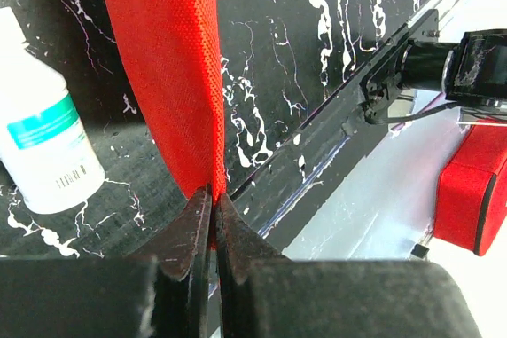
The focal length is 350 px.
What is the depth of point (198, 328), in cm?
6.4
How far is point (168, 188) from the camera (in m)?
0.280
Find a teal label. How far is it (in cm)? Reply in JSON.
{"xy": [24, 132], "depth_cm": 16.1}
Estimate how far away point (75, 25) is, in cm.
20.3
